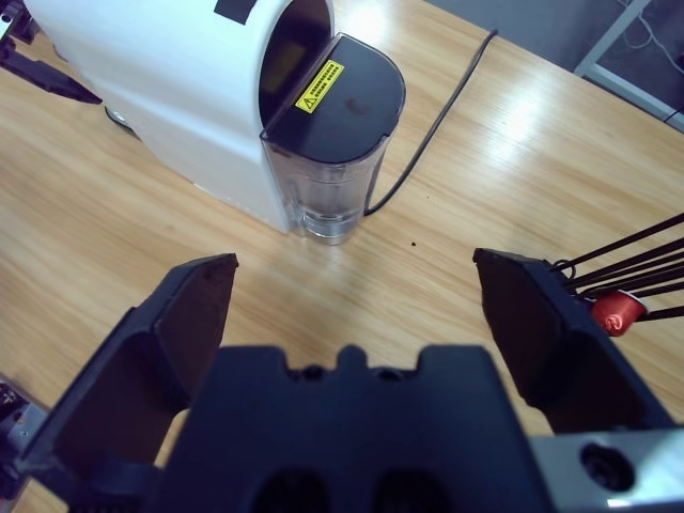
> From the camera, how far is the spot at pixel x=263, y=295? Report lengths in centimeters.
34.4 cm
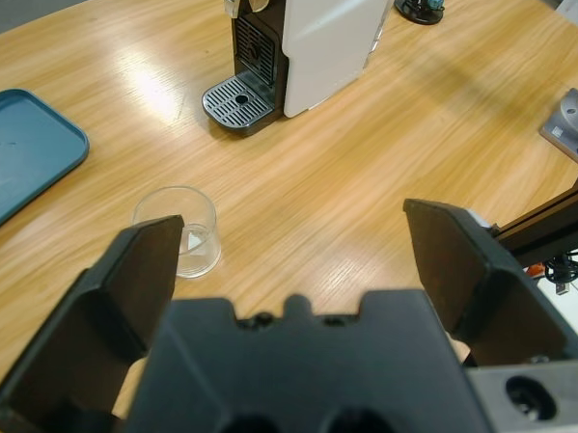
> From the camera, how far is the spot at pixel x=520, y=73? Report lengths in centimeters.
58.7 cm
